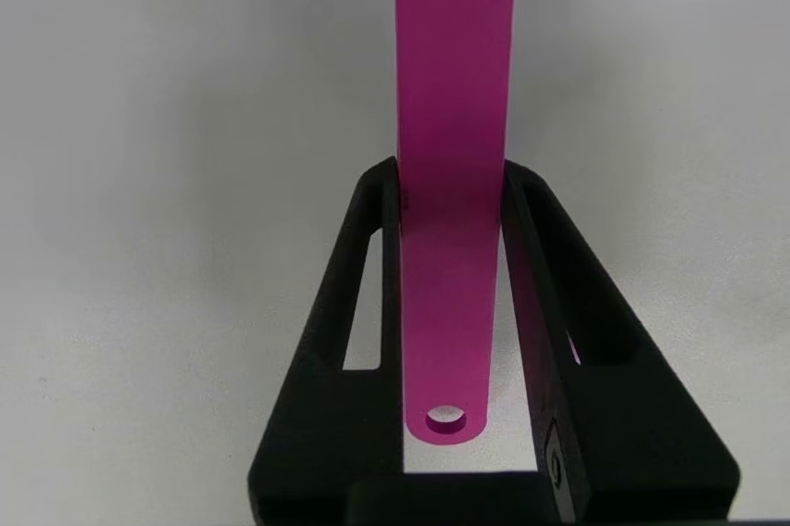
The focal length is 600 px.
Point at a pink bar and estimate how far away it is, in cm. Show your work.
Location: (453, 153)
Endpoints: (397, 160), (505, 160)
Size in pixels = 505 − 397 = 108 px
Physical size ≈ 2.0 cm
Distance from the camera = focal length × physical size / size in pixels = 600 × 2.0 / 108 = 11.1 cm
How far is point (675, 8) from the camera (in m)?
0.136
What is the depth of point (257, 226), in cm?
14.5
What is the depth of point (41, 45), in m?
0.137
